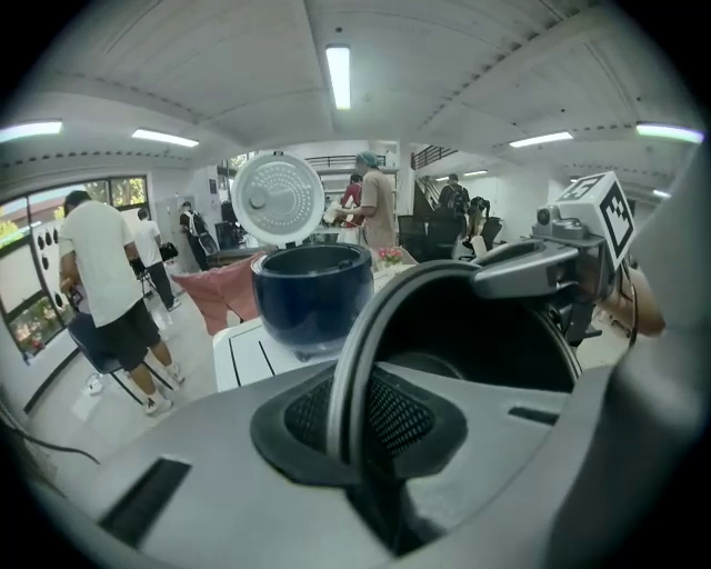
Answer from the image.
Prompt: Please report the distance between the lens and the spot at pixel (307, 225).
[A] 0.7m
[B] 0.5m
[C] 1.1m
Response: [B]

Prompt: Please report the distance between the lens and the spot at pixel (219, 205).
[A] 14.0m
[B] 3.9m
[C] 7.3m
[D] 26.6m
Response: [B]

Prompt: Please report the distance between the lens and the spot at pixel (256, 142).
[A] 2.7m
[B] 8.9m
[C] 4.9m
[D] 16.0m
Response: [A]

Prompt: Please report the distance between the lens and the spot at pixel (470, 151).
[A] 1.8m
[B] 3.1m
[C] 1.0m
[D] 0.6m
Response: [B]

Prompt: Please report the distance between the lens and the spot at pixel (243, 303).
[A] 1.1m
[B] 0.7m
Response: [A]

